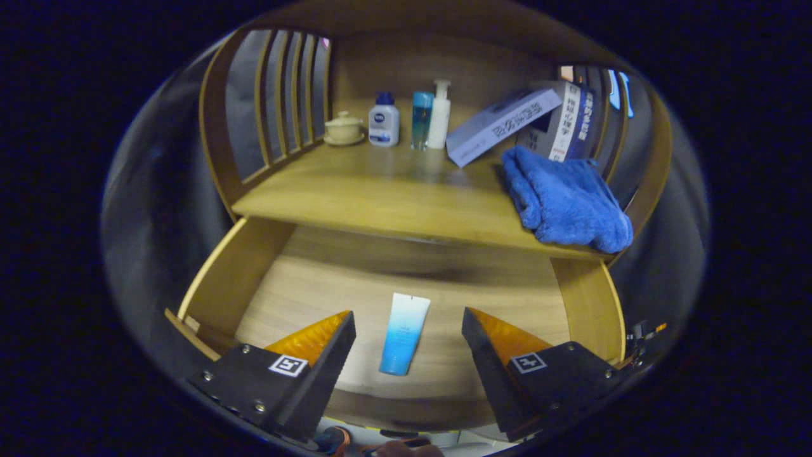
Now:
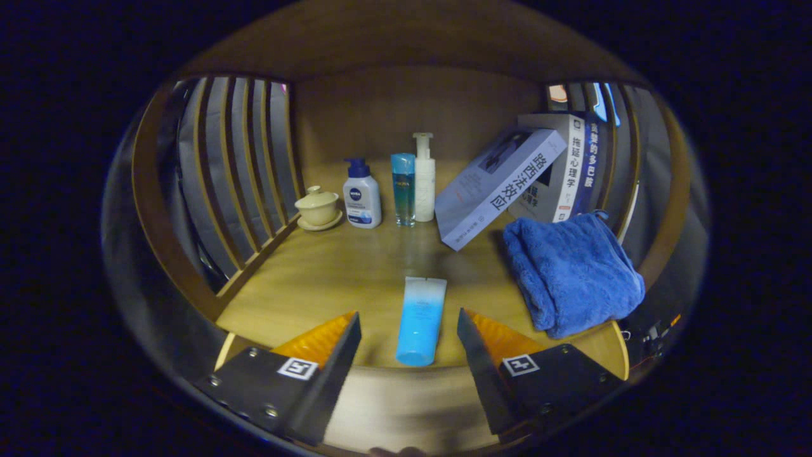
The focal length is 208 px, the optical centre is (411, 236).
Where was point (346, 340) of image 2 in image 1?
on the gripper
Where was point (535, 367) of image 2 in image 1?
on the gripper
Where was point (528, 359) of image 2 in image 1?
on the gripper
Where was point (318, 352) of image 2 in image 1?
on the gripper
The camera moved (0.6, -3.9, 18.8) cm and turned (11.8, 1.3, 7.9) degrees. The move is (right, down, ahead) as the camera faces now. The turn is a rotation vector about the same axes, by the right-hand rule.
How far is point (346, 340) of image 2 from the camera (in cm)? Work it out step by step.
Same point in image 1: it moves with the camera, so can't triangulate
Depth by eye ≈ 10.4 cm
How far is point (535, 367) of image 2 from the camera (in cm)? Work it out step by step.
Same point in image 1: it moves with the camera, so can't triangulate
Depth by eye ≈ 6.0 cm
